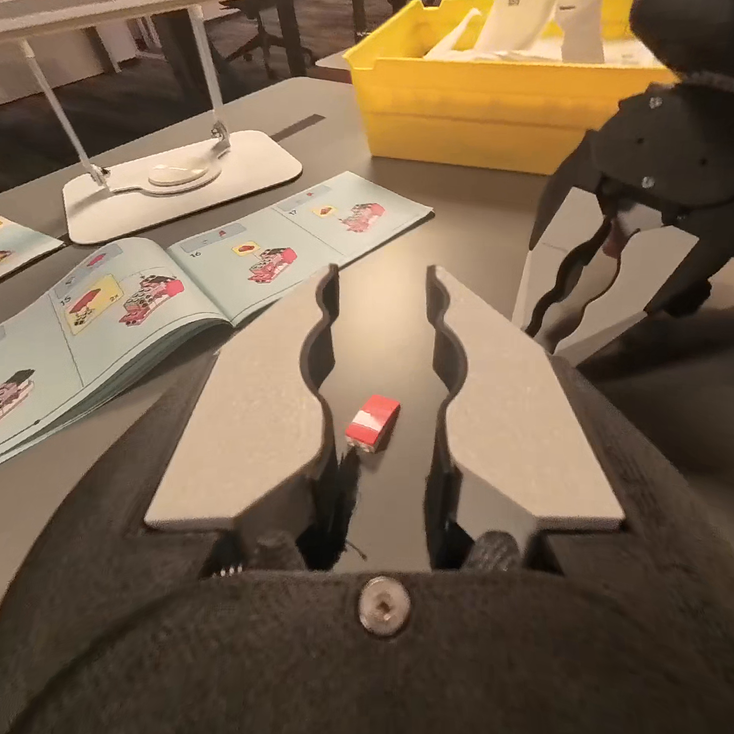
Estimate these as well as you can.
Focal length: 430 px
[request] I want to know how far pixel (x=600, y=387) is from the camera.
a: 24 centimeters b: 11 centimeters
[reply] a
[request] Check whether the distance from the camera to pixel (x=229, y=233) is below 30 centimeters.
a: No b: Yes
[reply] a
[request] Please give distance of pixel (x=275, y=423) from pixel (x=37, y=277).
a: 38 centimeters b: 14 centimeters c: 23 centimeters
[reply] a
